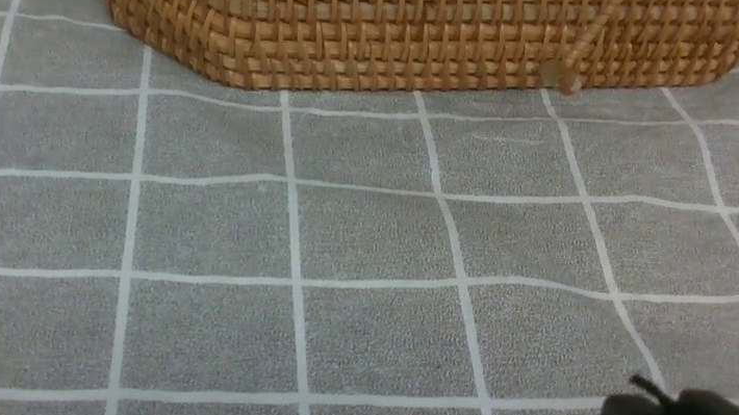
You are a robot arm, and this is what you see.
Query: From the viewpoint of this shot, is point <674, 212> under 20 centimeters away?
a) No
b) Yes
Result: a
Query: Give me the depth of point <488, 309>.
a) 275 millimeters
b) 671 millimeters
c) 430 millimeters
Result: a
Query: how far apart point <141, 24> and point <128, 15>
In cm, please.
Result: 0.7 centimeters.
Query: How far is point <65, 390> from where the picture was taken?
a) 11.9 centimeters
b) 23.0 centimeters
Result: b
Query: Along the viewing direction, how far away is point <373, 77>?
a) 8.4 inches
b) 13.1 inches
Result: b
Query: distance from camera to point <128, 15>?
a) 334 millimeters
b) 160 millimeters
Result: a
